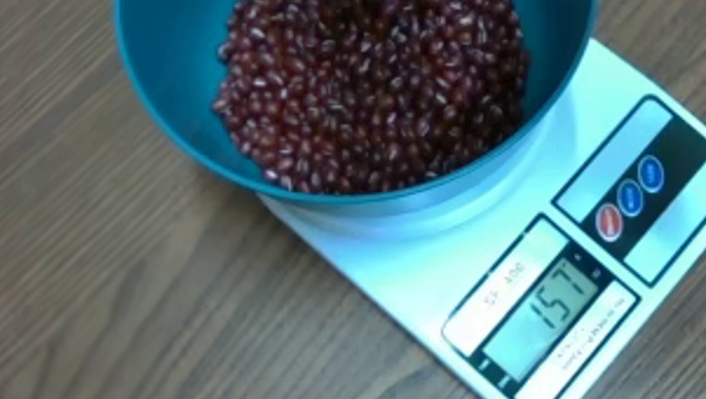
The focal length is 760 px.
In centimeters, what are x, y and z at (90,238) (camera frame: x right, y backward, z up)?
(-11.8, -37.1, -1.9)

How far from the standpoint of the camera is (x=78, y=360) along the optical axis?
35.1 centimetres

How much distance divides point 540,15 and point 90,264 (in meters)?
0.227

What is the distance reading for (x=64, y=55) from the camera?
409 millimetres

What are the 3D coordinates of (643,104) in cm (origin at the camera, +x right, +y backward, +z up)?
(12.6, -32.2, 4.2)

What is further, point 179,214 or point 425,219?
point 179,214

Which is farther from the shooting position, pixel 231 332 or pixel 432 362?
pixel 231 332

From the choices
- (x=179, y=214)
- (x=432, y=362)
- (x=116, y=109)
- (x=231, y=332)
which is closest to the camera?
(x=432, y=362)

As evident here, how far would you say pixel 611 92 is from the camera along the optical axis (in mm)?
325

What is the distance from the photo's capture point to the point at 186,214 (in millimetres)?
366

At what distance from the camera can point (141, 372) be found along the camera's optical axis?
0.344 meters

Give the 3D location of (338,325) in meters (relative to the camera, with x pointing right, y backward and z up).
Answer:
(-0.005, -0.334, -0.055)

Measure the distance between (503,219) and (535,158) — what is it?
30mm

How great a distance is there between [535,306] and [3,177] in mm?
258

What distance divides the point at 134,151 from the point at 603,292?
22.7 centimetres

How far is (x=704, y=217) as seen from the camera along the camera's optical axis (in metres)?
0.306

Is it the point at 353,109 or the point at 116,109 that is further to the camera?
the point at 116,109

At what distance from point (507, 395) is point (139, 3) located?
199 millimetres

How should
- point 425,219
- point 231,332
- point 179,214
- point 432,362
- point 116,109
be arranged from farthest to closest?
point 116,109 > point 179,214 > point 231,332 > point 432,362 > point 425,219

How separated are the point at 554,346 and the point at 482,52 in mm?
122

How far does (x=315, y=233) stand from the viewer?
0.325 m

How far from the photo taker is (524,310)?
303 mm

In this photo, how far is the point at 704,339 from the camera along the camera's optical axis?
0.992 feet
